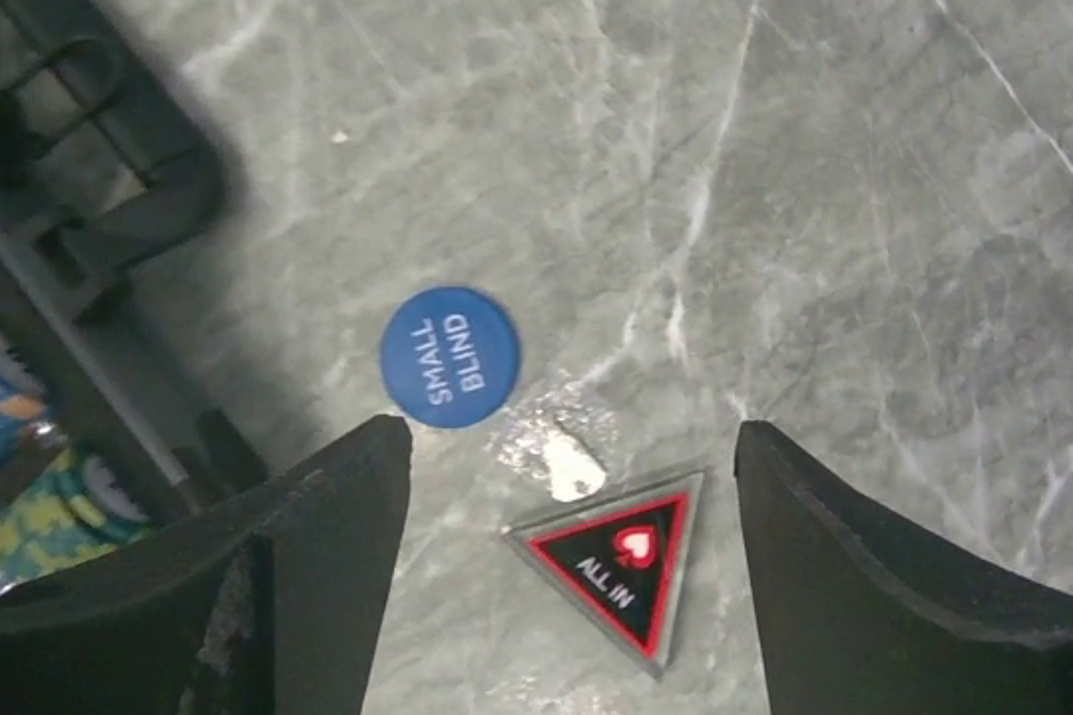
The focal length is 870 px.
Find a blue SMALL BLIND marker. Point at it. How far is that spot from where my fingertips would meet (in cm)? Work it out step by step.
Where the fingertips would meet: pixel (567, 433), depth: about 14.9 cm
Blue SMALL BLIND marker: pixel (446, 343), depth: about 29.8 cm
Forward = object depth - fingertip depth = 29.8 - 14.9 = 14.9 cm
Right of the fingertips: about -4.7 cm
Down from the fingertips: about -1.2 cm
Total distance = sqrt(forward^2 + right^2 + down^2) = sqrt(14.9^2 + (-4.7)^2 + (-1.2)^2) = 15.7 cm
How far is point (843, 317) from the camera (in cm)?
28.5
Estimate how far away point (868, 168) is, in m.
0.284
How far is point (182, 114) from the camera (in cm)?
30.8
